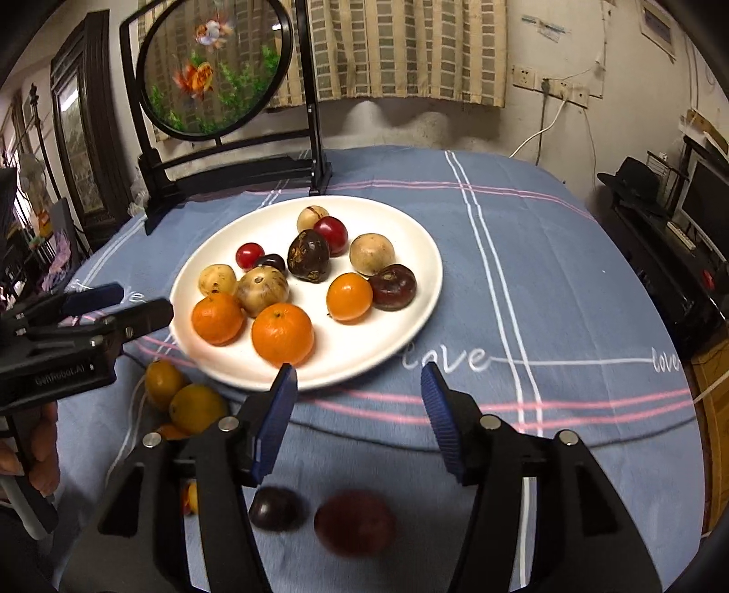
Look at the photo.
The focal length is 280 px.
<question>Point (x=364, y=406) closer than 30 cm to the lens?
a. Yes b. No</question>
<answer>a. Yes</answer>
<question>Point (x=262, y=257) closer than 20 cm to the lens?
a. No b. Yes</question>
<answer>a. No</answer>
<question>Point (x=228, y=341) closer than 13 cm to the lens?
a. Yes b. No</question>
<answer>b. No</answer>
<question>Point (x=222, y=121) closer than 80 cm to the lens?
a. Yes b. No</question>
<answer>a. Yes</answer>
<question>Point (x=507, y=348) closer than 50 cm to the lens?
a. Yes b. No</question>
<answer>a. Yes</answer>
